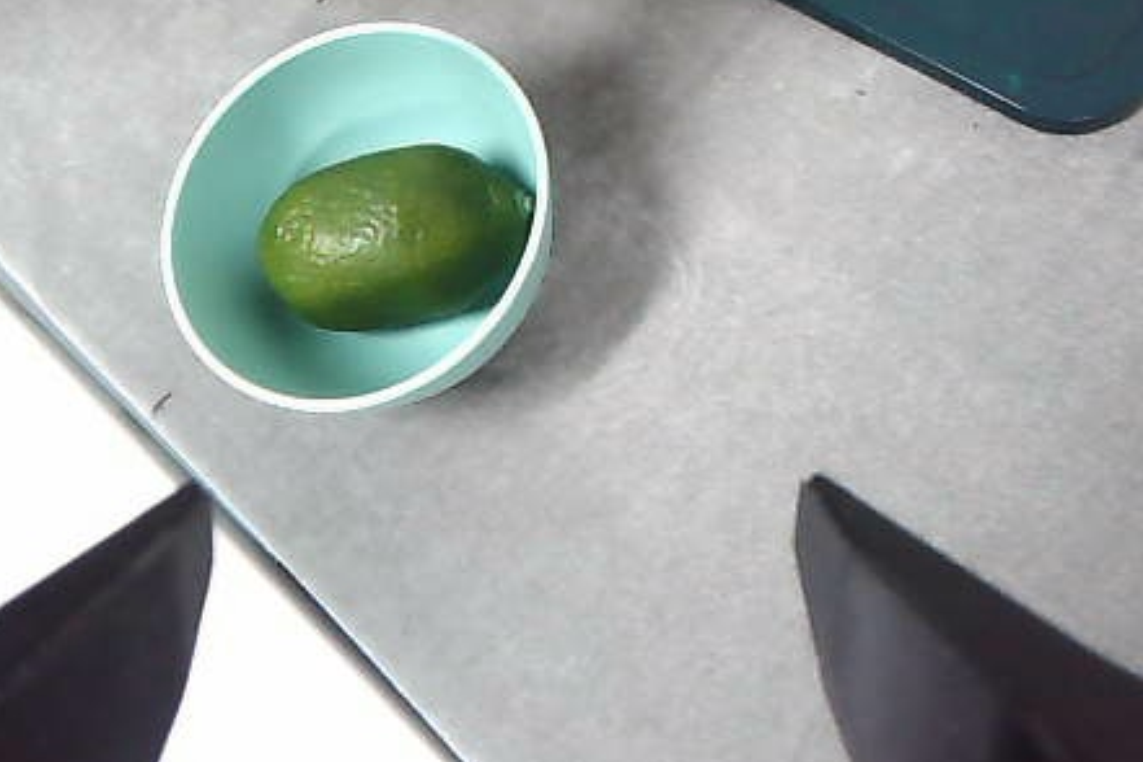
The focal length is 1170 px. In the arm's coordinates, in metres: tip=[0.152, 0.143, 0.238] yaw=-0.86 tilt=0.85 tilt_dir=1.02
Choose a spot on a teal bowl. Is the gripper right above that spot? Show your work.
Teal bowl: pixel (353, 92)
Where the gripper would land: (768, 676)
Error right in the picture ≈ -0.111 m
Error up in the picture ≈ 0.176 m
Picture right, in the arm's axes = (cos(yaw), sin(yaw)) = (cos(-0.86), sin(-0.86)) = (0.652, -0.758)
Picture up, in the arm's axes = (-sin(yaw), cos(yaw)) = (0.758, 0.652)
Move = error right × picture right + error up × picture up = -0.111 × (0.652, -0.758) + 0.176 × (0.758, 0.652) = (0.061, 0.199) m
Target = tip + move = (0.152, 0.143) + (0.061, 0.199) = (0.213, 0.342) m
Length of the move = √(0.061² + 0.199²) = 0.208 m
Lined up (within 0.02 m)? 0.208 ≥ 0.02, so no
